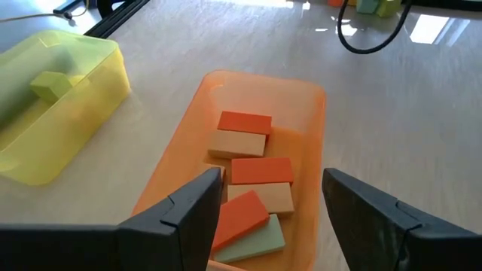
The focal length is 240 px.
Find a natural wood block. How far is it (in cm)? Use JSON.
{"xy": [233, 144], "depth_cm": 26.1}
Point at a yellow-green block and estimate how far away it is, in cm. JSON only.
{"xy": [50, 85], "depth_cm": 30.3}
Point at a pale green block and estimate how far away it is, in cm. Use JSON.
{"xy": [263, 242], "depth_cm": 20.0}
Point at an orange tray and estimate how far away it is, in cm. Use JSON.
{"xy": [288, 100], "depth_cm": 26.6}
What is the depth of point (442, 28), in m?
0.428
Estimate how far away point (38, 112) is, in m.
0.313
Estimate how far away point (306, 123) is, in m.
0.276
